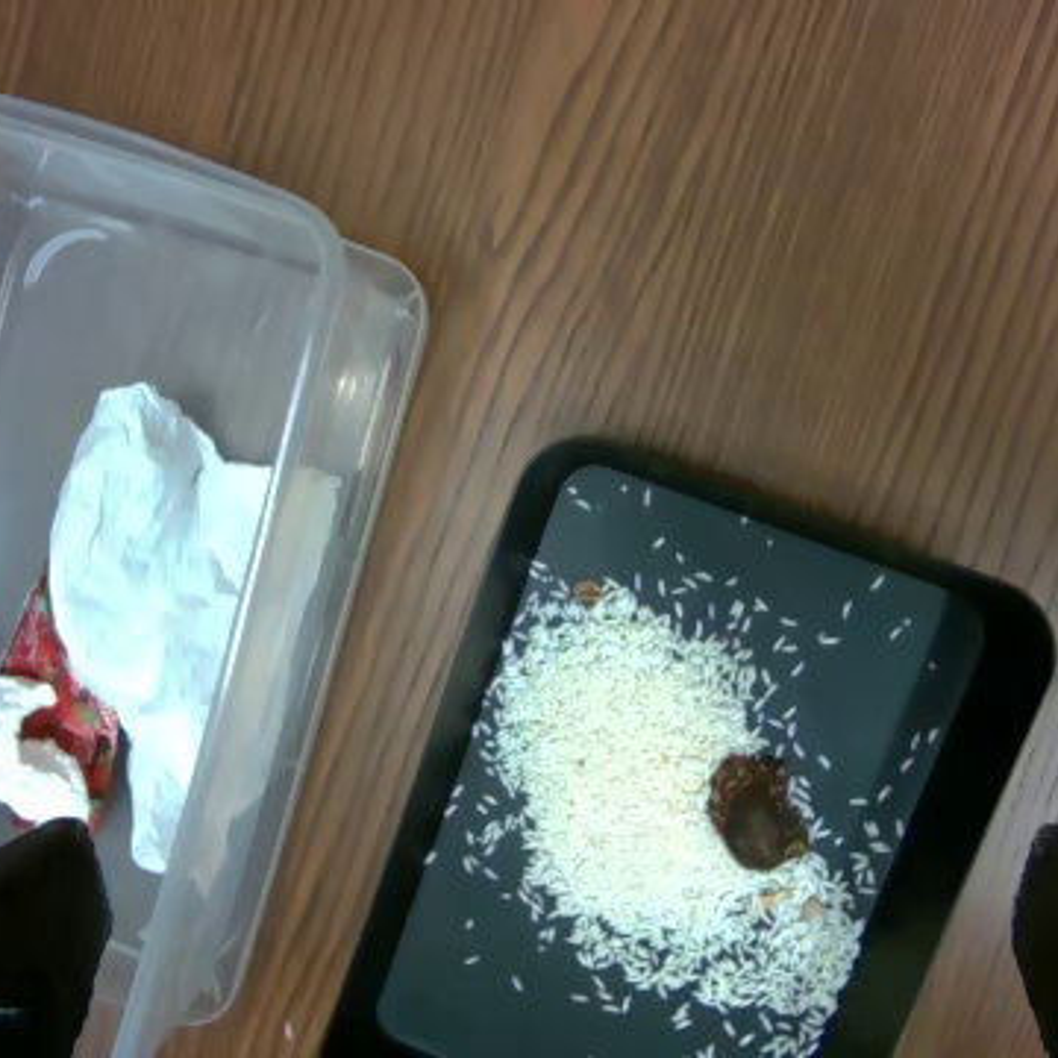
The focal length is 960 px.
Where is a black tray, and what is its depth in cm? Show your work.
Location: (962, 662)
Opposite edges: (433, 733), (948, 918)
Size in the image = √((948 - 433)² + (918 - 733)²) = 547 px
Actual size ≈ 20.7 cm
Depth = focal length · actual size / size in the image = 960 · 20.7 / 547 = 36.3 cm
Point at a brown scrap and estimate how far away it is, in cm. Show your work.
Location: (756, 815)
Opposite edges: (735, 754), (773, 868)
Size in the image = √((773 - 735)² + (868 - 754)²) = 120 px
Actual size ≈ 4.5 cm
Depth = focal length · actual size / size in the image = 960 · 4.5 / 120 = 36.0 cm
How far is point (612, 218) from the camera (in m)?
0.36
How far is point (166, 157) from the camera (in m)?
0.28
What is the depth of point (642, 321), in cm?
35.8
